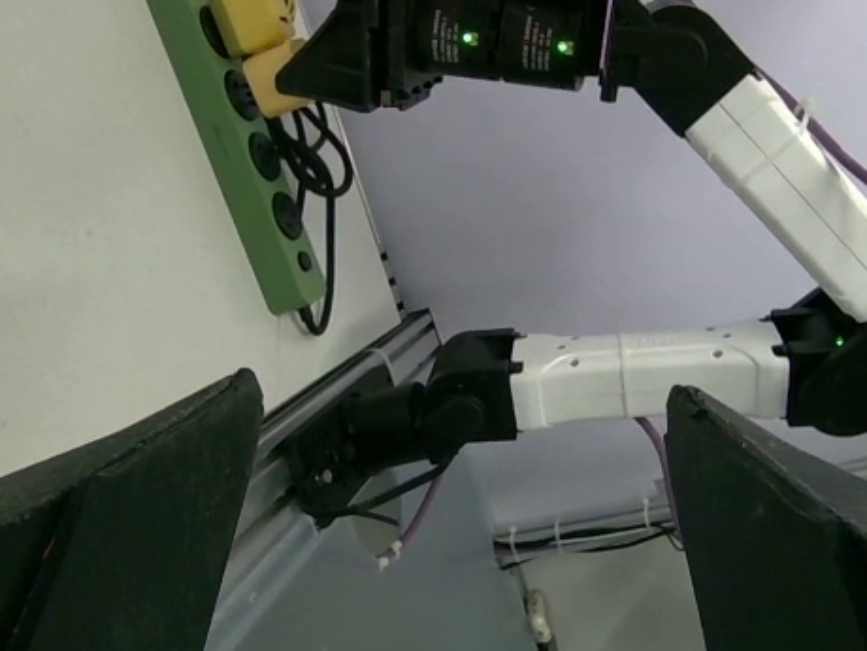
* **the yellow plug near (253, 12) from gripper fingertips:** 43.8 cm.
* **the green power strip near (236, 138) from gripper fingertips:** 41.8 cm.
